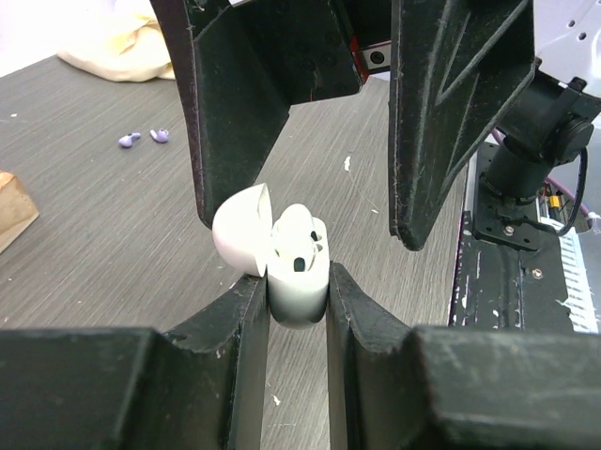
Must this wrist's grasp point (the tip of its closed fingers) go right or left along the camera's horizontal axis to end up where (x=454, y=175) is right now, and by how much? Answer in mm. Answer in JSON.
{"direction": "right", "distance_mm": 48}

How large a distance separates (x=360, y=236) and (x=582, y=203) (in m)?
0.30

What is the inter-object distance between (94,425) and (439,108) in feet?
0.31

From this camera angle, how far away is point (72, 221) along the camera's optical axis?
1.226 ft

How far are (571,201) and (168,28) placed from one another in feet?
1.72

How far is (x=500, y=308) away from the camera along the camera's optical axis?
0.34m

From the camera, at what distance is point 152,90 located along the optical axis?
1.883ft

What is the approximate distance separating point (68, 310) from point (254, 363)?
28.3 centimetres

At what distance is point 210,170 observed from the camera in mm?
133

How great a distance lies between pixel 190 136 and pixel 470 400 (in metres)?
0.12

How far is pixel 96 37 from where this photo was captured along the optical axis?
0.59 metres

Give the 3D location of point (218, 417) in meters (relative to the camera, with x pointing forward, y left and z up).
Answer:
(0.063, 0.014, -0.033)

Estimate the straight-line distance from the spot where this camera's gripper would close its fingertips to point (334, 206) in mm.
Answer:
278

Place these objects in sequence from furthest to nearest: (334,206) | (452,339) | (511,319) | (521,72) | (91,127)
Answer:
1. (91,127)
2. (334,206)
3. (511,319)
4. (521,72)
5. (452,339)

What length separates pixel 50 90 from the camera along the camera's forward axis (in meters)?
0.55

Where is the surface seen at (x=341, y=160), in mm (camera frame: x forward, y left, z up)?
(484, -53, 86)

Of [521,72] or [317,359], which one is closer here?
[521,72]

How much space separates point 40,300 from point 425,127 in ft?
1.14

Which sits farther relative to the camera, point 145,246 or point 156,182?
point 156,182

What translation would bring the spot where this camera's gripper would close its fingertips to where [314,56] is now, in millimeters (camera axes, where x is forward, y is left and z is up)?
(1, -8, 87)

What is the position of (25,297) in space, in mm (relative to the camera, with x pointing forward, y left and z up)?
(310, 235, -61)

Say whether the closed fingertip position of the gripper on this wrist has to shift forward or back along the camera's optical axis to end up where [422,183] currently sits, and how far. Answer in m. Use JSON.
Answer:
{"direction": "back", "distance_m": 0.057}

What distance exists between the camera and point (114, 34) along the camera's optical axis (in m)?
0.56

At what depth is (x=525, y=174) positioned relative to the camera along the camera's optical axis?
0.41 meters

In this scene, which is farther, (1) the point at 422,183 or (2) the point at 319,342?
(2) the point at 319,342

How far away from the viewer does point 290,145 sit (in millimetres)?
498

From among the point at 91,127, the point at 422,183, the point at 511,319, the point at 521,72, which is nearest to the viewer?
the point at 422,183
